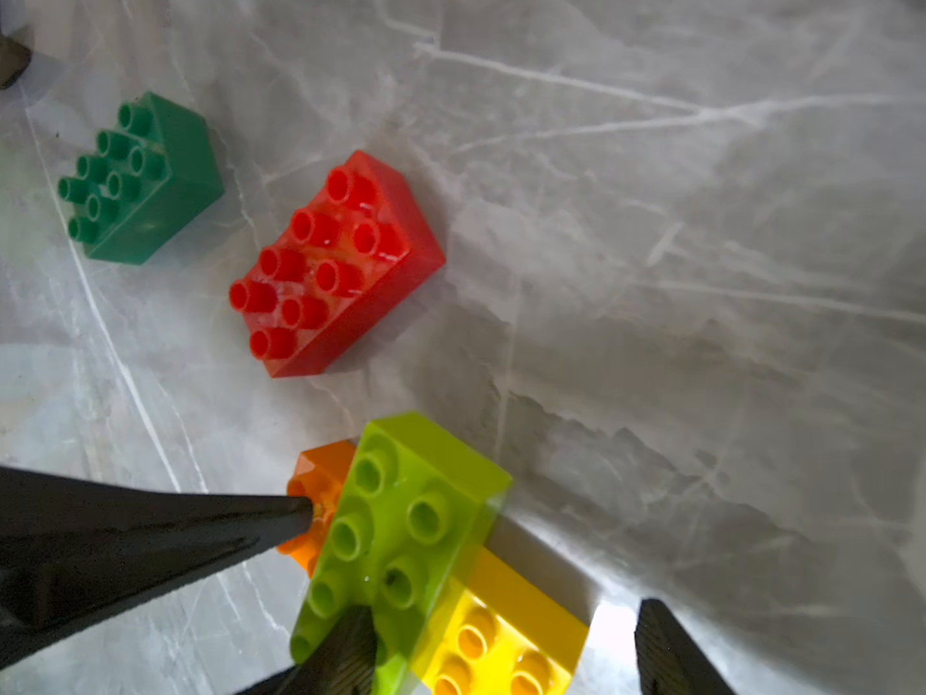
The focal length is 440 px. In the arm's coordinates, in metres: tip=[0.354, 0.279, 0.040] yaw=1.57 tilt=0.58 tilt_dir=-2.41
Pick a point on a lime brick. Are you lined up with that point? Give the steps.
Lime brick: pixel (408, 525)
Where the gripper would land: (543, 566)
Offset right in the picture ≈ -0.016 m
Offset up in the picture ≈ 0.023 m
Picture right, in the arm's axes = (cos(yaw), sin(yaw)) = (cos(1.57), sin(1.57)) = (0.001, 1.000)
Picture up, in the arm's axes = (-sin(yaw), cos(yaw)) = (-1.000, 0.001)
Move = offset right × picture right + offset up × picture up = -0.016 × (0.001, 1.000) + 0.023 × (-1.000, 0.001) = (-0.023, -0.016) m
New position = tip + move = (0.354, 0.279) + (-0.023, -0.016) = (0.331, 0.263) m
Distance to move = √((-0.023)² + (-0.016)²) = 0.028 m
Lined up (within 0.02 m)? 0.028 ≥ 0.02, so no
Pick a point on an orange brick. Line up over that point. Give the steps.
Orange brick: pixel (324, 468)
Where the gripper would land: (543, 566)
Offset right in the picture ≈ -0.062 m
Offset up in the picture ≈ 0.025 m
Picture right, in the arm's axes = (cos(yaw), sin(yaw)) = (cos(1.57), sin(1.57)) = (0.001, 1.000)
Picture up, in the arm's axes = (-sin(yaw), cos(yaw)) = (-1.000, 0.001)
Move = offset right × picture right + offset up × picture up = -0.062 × (0.001, 1.000) + 0.025 × (-1.000, 0.001) = (-0.025, -0.062) m
New position = tip + move = (0.354, 0.279) + (-0.025, -0.062) = (0.329, 0.217) m
Distance to move = √((-0.025)² + (-0.062)²) = 0.067 m
Already lined up (within 0.02 m)? 0.067 ≥ 0.02, so no
